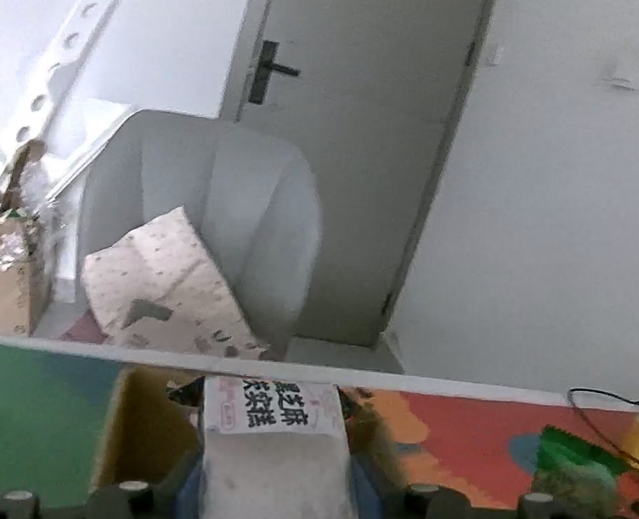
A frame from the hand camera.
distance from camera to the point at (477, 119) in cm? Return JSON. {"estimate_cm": 187}
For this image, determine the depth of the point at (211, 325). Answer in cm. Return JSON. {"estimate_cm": 96}
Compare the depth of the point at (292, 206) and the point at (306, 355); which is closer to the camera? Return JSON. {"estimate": "point at (292, 206)"}
